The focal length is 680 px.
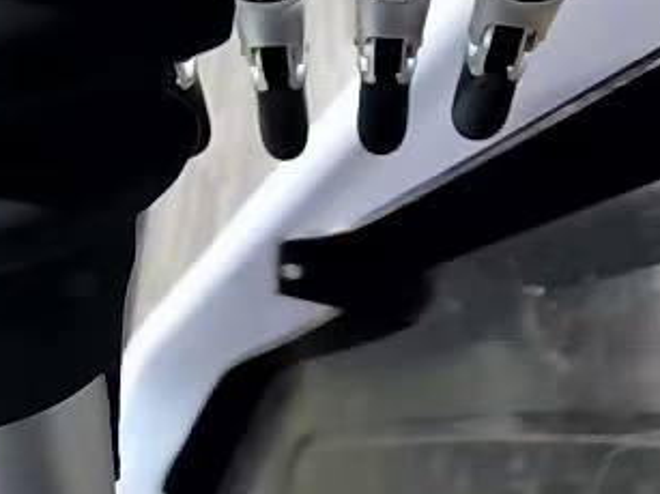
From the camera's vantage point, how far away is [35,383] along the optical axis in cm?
6.5

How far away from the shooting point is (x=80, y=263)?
0.062m

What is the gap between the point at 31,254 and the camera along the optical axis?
0.057 m

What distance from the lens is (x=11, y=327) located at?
6.1 centimetres

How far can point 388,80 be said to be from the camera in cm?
15.4
